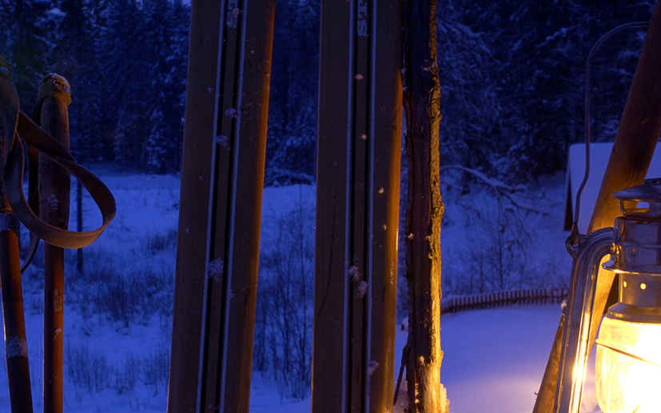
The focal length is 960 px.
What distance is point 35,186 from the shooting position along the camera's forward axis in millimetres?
1876

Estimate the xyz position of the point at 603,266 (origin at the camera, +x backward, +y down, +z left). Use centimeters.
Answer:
(-169, 11, -49)

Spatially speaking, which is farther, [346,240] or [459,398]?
[459,398]

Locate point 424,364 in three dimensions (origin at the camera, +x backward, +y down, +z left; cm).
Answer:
(-210, 35, -21)

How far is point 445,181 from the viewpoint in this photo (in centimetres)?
1571

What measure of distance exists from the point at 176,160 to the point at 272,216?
42.9ft

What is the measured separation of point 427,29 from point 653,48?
476 millimetres

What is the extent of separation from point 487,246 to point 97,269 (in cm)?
770

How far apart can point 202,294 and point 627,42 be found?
50.4ft

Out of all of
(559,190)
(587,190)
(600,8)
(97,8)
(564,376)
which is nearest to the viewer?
(564,376)

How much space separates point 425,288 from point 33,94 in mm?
15673

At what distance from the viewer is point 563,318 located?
183 cm

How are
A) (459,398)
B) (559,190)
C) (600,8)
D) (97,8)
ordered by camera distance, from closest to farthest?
(459,398), (600,8), (559,190), (97,8)

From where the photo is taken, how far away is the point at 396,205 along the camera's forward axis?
1.95 metres

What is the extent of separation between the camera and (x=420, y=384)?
2.10 m

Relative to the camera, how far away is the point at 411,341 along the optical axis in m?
2.14

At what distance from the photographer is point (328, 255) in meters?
1.90

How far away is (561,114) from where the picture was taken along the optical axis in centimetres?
1753

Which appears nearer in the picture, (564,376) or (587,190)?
(564,376)

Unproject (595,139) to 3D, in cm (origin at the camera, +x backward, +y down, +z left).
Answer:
(-1573, -110, -437)

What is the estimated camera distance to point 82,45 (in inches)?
888

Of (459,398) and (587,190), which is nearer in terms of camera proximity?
(459,398)

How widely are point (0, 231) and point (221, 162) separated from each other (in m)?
0.44
